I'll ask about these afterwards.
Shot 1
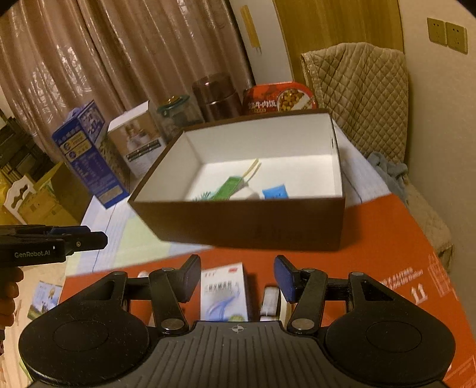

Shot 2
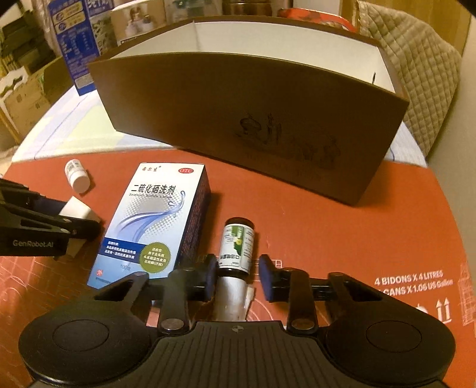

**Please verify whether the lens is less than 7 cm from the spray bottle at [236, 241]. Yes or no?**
no

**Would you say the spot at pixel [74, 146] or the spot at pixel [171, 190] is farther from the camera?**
spot at pixel [74, 146]

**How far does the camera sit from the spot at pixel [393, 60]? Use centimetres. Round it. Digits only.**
39

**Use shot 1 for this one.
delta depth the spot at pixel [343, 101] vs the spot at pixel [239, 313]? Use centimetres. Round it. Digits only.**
33

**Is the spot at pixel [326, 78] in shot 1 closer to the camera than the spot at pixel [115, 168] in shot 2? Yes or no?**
no

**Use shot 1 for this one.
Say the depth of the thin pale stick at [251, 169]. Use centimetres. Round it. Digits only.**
51

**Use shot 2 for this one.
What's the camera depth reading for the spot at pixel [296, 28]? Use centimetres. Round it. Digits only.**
27

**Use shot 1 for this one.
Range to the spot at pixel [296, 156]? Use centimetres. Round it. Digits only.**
49

